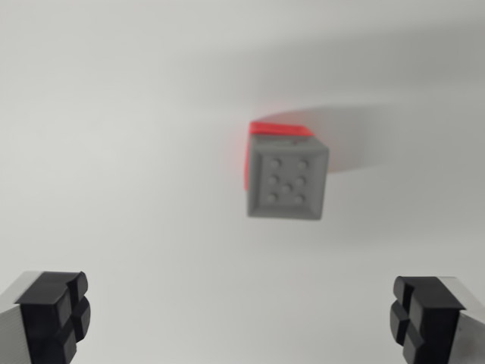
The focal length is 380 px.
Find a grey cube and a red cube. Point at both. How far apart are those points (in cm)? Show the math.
Grey cube: pixel (286, 180), depth ≈ 27.7 cm
Red cube: pixel (276, 130), depth ≈ 34.0 cm
Gap in the image plane ≈ 4.5 cm
Depth gap = 34.0 - 27.7 = 6.3 cm
Total distance = √(gap in the image plane² + depth gap²) = √(4.5² + 6.3²) = 7.7 cm
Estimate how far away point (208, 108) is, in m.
0.364
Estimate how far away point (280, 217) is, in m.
0.280
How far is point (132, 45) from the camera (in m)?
0.350
